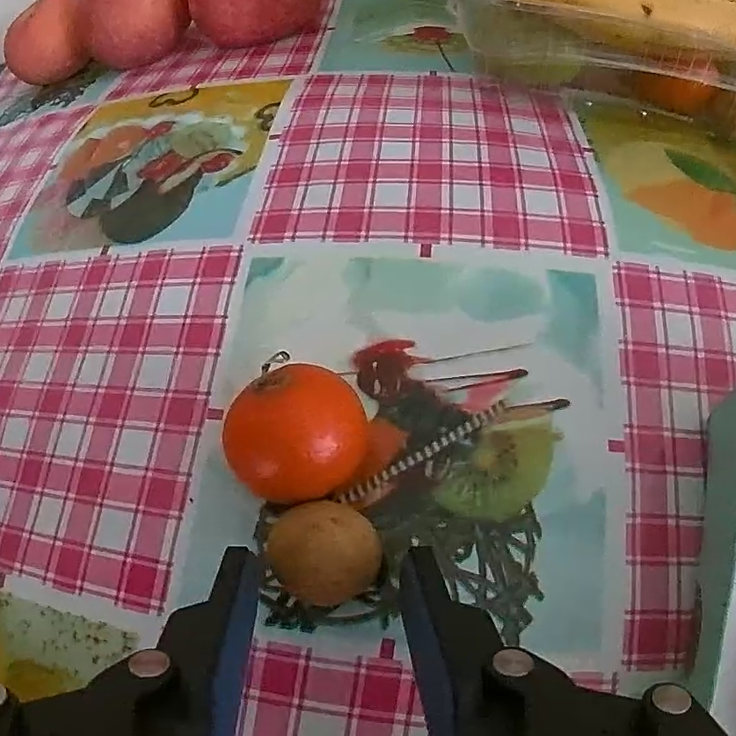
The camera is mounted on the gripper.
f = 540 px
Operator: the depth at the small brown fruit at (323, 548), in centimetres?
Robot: Roughly 12 centimetres.
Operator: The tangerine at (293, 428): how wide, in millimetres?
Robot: About 35 millimetres, judging by the image.
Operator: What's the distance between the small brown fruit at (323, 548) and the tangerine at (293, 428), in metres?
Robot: Around 0.03 metres.
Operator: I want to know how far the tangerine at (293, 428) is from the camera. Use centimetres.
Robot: The depth is 12 centimetres.
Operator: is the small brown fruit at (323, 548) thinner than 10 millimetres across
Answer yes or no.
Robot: no
